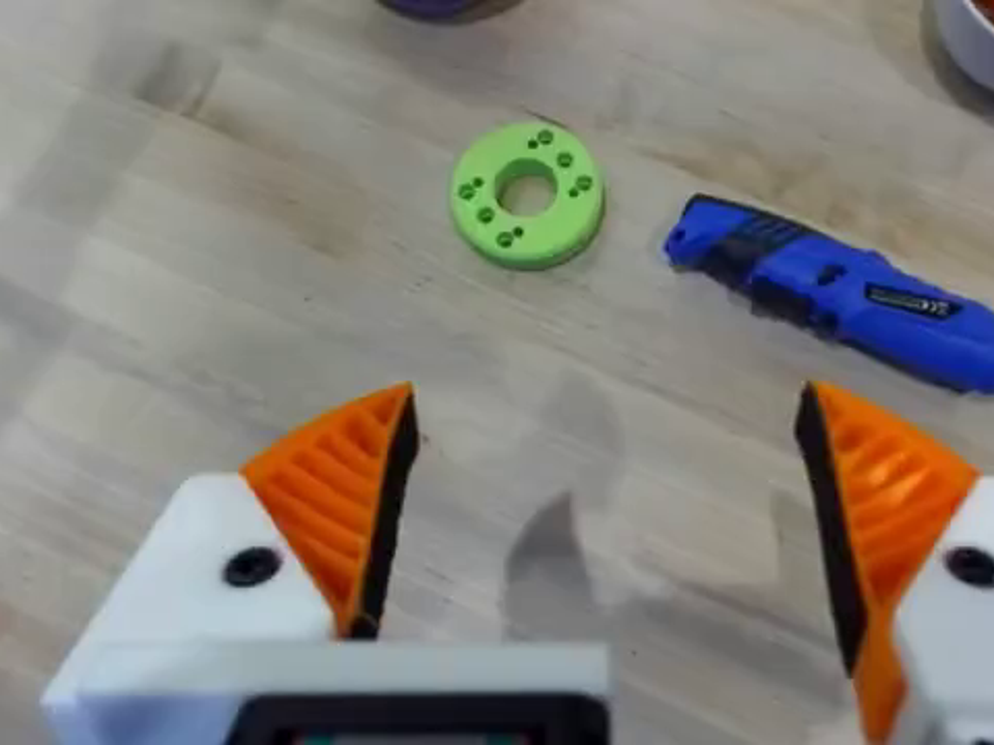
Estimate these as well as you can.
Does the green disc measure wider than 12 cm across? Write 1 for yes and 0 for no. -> 0
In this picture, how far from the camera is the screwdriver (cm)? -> 40.6 cm
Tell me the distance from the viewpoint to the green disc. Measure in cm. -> 45.7 cm
